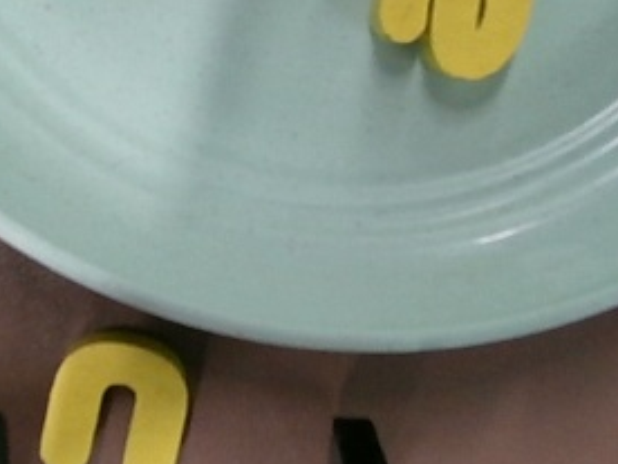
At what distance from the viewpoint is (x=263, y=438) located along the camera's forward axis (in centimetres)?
16.0

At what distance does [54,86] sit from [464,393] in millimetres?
91

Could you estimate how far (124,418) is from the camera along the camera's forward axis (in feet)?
0.51

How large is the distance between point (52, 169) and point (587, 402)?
106 millimetres

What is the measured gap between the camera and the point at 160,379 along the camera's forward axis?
0.15 m

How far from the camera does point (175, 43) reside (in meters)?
0.14

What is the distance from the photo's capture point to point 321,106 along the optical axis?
0.15 metres

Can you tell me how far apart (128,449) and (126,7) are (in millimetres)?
75

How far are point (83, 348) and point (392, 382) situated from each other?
0.06m

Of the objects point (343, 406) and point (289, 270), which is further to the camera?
point (343, 406)

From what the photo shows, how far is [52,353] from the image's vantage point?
15.2 centimetres

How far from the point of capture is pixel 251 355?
158 millimetres

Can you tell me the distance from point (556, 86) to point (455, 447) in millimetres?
68

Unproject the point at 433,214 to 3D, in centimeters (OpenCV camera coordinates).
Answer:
(2.1, -0.3, 15.0)

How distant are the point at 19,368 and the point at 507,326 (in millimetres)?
83

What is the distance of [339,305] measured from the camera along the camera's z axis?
0.441 ft

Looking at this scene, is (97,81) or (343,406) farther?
(343,406)

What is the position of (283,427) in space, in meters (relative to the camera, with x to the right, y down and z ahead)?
(-0.005, 0.035, 0.161)

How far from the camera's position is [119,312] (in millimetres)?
153

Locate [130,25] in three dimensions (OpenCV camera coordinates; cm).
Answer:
(-3.0, -3.4, 14.0)
